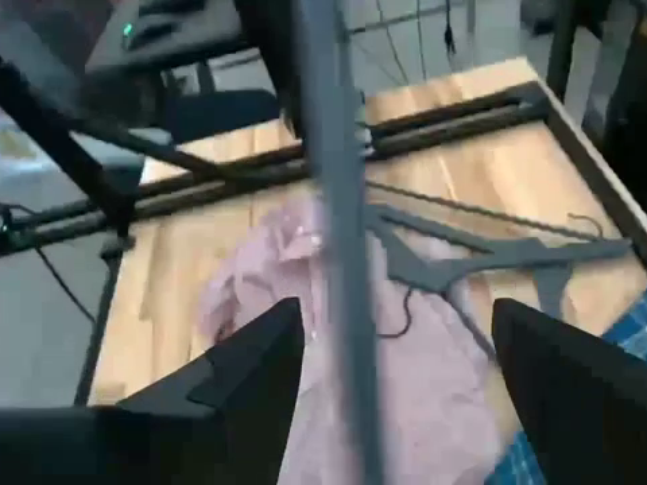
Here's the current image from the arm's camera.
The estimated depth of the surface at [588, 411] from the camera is 2.6 inches.
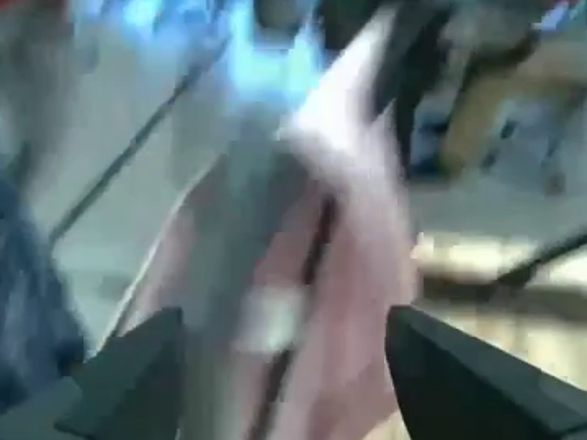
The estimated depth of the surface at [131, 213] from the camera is 95.1 inches.
